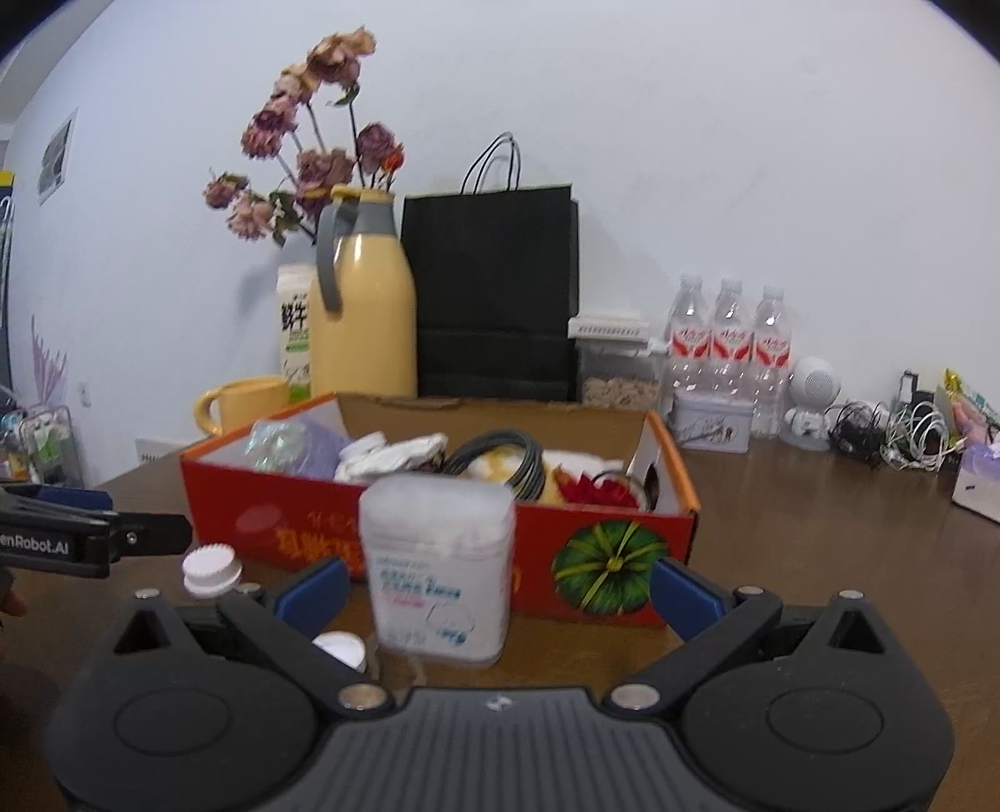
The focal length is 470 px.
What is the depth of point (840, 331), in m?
0.564
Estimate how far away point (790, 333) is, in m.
0.550
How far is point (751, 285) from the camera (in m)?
0.589
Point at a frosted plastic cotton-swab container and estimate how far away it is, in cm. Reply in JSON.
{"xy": [437, 572], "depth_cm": 18.6}
